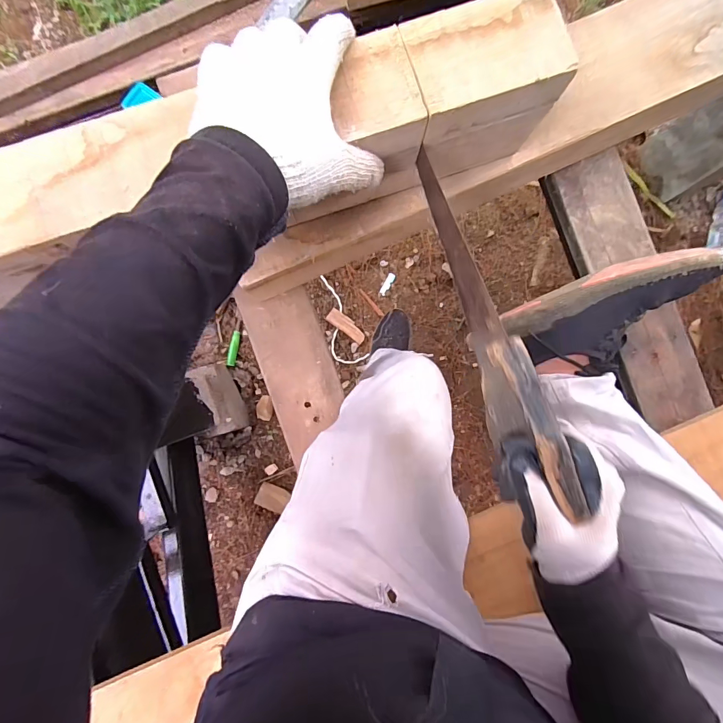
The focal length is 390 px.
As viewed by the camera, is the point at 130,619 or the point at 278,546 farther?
the point at 130,619

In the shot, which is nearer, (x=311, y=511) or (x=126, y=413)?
(x=126, y=413)

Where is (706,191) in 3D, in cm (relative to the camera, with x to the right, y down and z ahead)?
(121.0, -59.7, 136.9)

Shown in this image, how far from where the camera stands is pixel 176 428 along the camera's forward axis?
1.002 metres

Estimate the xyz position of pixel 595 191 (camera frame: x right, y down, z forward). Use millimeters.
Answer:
(302, -219, 503)

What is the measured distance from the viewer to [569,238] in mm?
512

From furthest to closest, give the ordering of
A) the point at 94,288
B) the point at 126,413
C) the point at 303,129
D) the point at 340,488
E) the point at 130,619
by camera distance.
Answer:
the point at 130,619
the point at 340,488
the point at 303,129
the point at 126,413
the point at 94,288

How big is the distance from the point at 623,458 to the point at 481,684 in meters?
0.260

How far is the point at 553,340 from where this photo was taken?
455 millimetres

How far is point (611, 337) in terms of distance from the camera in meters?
0.431

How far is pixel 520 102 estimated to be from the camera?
323 millimetres

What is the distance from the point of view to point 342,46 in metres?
0.282

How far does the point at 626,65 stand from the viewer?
42.3 centimetres

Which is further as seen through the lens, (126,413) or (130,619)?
(130,619)

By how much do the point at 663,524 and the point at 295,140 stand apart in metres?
0.474

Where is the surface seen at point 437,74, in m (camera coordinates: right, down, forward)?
(0.059, -0.222, 0.302)

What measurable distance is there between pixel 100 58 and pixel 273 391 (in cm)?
49.3

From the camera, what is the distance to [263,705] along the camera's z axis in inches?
11.58

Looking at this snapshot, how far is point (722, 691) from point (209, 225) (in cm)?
54.8

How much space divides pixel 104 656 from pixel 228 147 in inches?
26.61

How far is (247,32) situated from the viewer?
0.285m

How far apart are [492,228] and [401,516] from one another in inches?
44.37

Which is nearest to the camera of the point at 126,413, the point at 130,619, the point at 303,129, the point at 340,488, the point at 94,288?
the point at 94,288
